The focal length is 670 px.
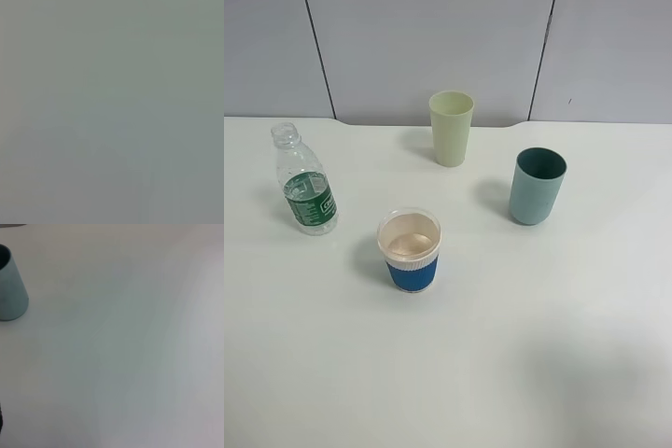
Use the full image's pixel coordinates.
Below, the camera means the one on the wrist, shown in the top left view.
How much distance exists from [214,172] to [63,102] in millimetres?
92

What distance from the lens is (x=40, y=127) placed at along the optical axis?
14.34 inches

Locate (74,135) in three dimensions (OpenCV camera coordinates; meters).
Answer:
(-0.019, 0.012, 0.360)

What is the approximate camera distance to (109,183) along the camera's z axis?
1.120 feet

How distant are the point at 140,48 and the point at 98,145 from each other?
0.227ft

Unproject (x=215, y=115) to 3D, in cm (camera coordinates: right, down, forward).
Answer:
(5.6, 0.2, 36.1)

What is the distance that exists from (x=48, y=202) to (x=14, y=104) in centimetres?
6.4

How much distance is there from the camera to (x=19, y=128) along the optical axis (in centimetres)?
36.5

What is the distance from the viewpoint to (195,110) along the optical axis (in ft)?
1.192

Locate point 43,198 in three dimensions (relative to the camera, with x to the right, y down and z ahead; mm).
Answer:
(-33, 42, 340)

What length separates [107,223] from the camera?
329 millimetres

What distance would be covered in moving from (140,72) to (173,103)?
0.029 meters

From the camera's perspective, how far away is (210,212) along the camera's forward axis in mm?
328

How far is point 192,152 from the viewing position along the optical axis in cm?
34.8

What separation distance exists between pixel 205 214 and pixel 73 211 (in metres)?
0.064

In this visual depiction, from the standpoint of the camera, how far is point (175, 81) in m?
0.376

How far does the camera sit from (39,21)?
1.345ft

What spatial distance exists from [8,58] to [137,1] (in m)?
0.085
